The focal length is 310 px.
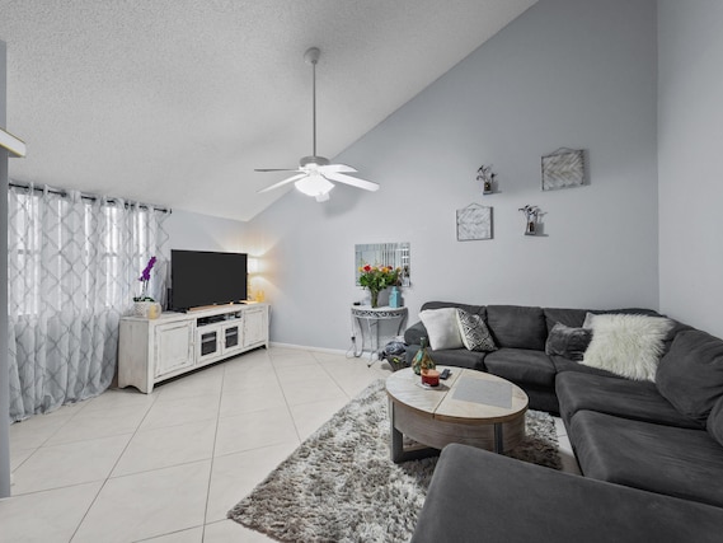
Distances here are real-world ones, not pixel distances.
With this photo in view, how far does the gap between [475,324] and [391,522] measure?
204 centimetres

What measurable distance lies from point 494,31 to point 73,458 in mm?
5293

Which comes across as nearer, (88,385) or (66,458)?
(66,458)

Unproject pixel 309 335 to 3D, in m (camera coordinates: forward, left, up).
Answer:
(4.50, 0.79, -0.95)

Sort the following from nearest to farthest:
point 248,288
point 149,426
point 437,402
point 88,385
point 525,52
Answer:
point 437,402
point 149,426
point 88,385
point 525,52
point 248,288

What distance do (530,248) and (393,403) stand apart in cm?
242

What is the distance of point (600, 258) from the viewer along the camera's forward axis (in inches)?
123

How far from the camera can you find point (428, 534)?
853 millimetres

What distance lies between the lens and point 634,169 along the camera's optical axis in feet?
9.92

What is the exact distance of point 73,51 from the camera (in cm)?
179

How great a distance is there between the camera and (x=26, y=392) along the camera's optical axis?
92.1 inches

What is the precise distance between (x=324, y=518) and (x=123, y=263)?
10.3 ft

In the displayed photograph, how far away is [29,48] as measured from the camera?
5.52ft

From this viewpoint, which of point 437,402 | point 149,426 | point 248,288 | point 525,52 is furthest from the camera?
point 248,288

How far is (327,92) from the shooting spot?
3.15 m

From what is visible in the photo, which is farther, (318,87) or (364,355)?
(364,355)

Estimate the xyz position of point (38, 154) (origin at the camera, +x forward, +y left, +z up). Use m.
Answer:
(2.24, 2.50, 0.90)

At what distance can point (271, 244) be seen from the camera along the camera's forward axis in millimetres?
4738

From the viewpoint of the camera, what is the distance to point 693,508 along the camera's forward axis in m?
0.96

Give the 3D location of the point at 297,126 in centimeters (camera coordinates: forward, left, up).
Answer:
(343, 73, 163)

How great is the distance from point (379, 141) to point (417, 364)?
304cm

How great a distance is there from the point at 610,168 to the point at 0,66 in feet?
15.1
